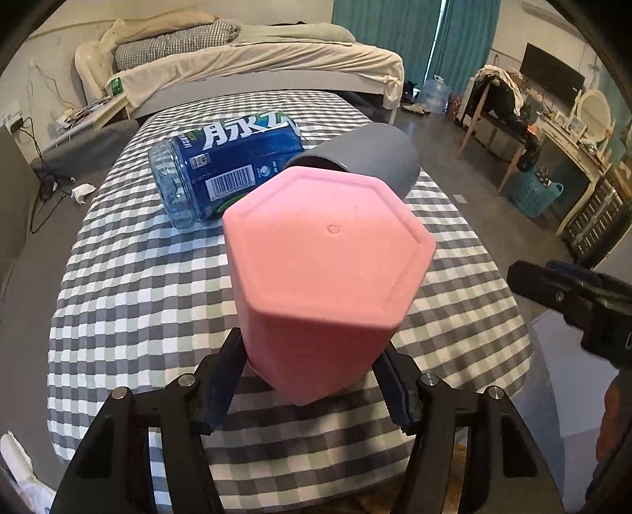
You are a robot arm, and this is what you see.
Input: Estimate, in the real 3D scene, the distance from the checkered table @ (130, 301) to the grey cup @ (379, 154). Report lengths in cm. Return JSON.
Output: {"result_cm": 19.0}
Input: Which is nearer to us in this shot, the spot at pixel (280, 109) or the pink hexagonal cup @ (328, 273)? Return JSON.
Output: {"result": "pink hexagonal cup @ (328, 273)"}
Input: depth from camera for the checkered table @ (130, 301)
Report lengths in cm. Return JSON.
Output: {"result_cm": 13.4}
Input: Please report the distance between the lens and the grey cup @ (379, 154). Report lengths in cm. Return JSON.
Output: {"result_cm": 13.3}
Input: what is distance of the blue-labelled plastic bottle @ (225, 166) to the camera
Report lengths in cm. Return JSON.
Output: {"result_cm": 14.2}
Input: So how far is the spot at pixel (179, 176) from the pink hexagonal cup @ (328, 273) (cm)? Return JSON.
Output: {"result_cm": 12.8}
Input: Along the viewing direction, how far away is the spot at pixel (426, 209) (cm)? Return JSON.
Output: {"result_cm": 20.6}
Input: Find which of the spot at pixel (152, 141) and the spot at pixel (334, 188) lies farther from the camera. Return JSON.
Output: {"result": "spot at pixel (152, 141)"}
